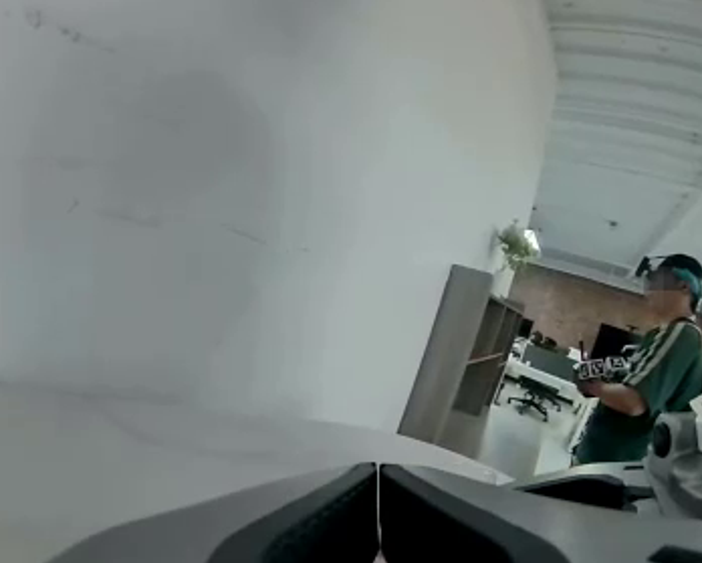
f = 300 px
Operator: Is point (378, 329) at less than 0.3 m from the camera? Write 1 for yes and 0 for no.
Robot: 0
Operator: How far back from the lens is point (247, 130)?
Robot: 0.340 m.
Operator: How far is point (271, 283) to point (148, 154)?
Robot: 0.219 m.
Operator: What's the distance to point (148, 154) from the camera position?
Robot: 0.269 m.
